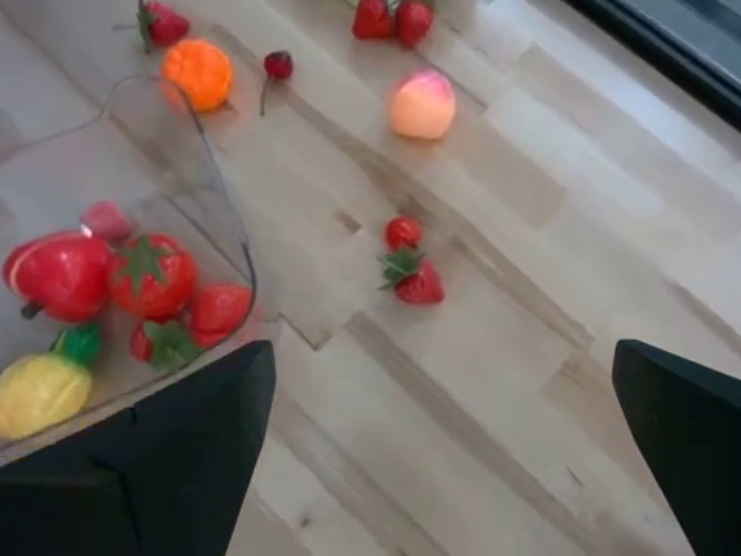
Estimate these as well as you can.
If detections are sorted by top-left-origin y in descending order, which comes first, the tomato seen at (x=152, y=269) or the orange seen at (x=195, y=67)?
the tomato
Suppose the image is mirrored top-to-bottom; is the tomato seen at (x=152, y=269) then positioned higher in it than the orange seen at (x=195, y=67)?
yes
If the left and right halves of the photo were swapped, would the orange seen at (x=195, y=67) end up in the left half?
no
